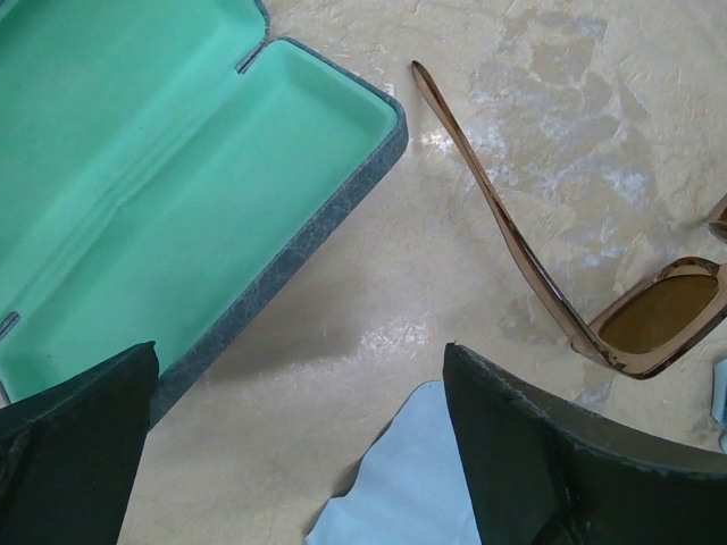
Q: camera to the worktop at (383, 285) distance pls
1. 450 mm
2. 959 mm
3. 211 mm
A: 3
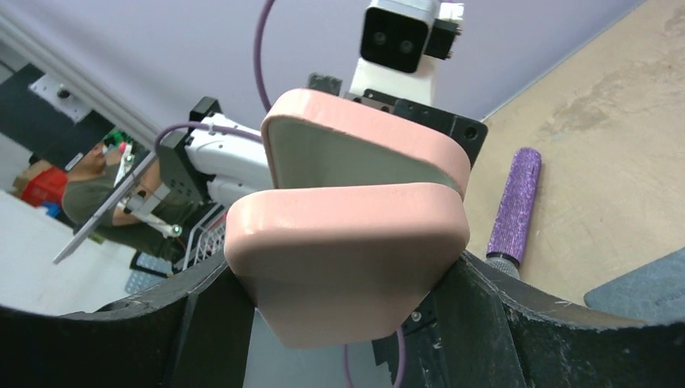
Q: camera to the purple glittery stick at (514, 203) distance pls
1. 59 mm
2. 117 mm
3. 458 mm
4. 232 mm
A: 3
